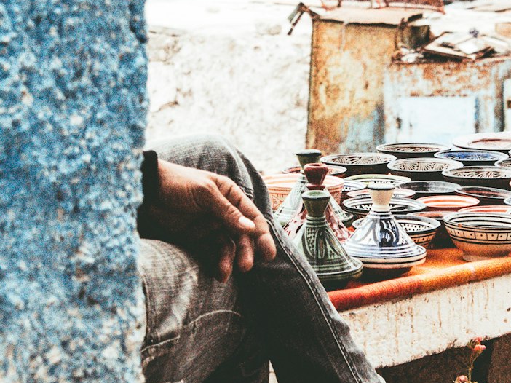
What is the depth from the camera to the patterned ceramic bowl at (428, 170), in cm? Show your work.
Edges: (387, 168), (459, 165)
Real size across the line of sight ~ 21.5 cm
Apparent size = sqrt((459 - 387)**2 + (168 - 165)**2) = 72 px
Focal length ~ 1130 px
Depth = focal length * real size / apparent size = 1130 * 21.5 / 72 = 337.4 cm
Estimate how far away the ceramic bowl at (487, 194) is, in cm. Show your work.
Edges: (461, 189), (510, 194)
Real size across the line of sight ~ 14.0 cm
Apparent size = sqrt((510 - 461)**2 + (194 - 189)**2) = 49 px
Depth = focal length * real size / apparent size = 1130 * 14.0 / 49 = 322.9 cm
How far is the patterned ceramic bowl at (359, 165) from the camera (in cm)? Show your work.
Edges: (325, 163), (396, 159)
Real size across the line of sight ~ 21.4 cm
Apparent size = sqrt((396 - 325)**2 + (163 - 159)**2) = 71 px
Depth = focal length * real size / apparent size = 1130 * 21.4 / 71 = 340.6 cm
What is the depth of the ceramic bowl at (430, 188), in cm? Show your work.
Edges: (400, 189), (461, 189)
Real size across the line of sight ~ 17.4 cm
Apparent size = 461 - 400 = 61 px
Depth = focal length * real size / apparent size = 1130 * 17.4 / 61 = 322.3 cm
